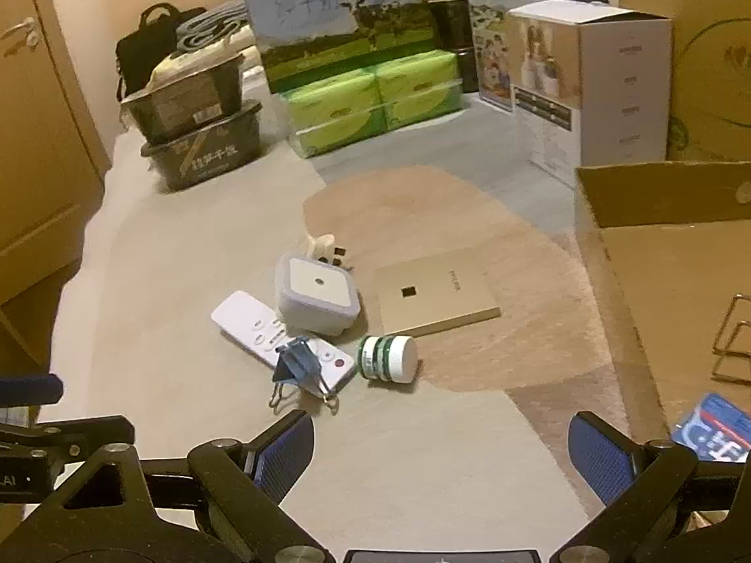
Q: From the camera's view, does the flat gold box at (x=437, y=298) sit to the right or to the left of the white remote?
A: right
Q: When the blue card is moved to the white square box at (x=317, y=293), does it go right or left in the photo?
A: left
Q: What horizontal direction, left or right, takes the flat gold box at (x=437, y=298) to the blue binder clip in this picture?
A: left
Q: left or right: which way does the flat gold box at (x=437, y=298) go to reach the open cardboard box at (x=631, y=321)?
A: right
